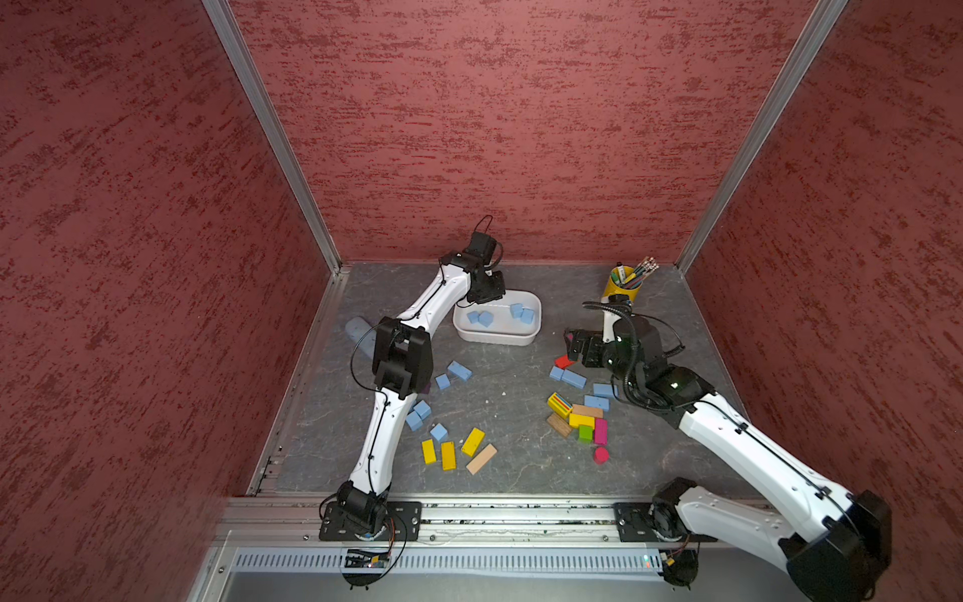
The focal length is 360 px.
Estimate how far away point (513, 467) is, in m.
0.829
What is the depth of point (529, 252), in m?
1.219
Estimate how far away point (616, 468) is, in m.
0.830
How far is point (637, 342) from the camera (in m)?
0.562
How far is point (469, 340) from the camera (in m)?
1.033
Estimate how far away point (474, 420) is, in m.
0.898
